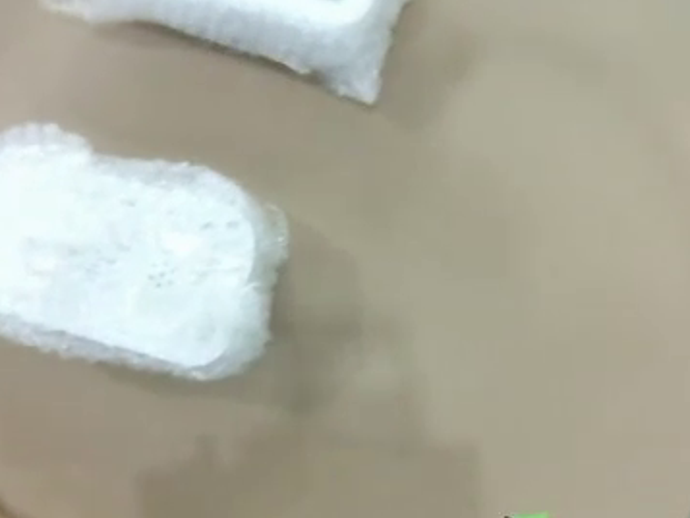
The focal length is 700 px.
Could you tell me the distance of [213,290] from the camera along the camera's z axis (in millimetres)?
281

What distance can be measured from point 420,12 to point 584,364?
0.658 feet

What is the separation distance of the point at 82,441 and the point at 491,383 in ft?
0.677

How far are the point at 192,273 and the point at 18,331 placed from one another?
81 mm

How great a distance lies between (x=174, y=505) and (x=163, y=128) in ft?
0.627

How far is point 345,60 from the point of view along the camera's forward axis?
31.8 cm

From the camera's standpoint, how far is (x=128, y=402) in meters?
0.330

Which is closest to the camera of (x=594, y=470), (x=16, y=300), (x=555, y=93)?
(x=16, y=300)

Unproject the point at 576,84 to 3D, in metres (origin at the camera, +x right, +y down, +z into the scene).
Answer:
(0.123, -0.095, 0.355)

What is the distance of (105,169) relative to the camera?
28.6 cm

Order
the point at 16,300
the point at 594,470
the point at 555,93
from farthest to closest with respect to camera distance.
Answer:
the point at 555,93, the point at 594,470, the point at 16,300

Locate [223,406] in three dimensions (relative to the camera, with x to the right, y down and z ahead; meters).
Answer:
(-0.059, 0.071, 0.330)

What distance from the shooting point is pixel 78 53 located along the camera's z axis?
357 mm

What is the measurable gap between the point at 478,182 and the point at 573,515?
0.568ft

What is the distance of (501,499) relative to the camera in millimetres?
324

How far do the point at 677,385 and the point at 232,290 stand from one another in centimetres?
23.0

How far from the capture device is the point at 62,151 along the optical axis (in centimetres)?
27.7

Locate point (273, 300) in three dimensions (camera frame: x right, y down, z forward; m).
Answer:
(-0.034, 0.020, 0.337)

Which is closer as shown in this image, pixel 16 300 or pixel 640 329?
pixel 16 300

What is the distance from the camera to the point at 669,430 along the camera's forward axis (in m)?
0.329

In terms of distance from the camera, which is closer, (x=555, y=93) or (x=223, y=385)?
(x=223, y=385)

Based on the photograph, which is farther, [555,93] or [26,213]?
[555,93]

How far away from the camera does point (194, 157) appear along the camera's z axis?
348 mm
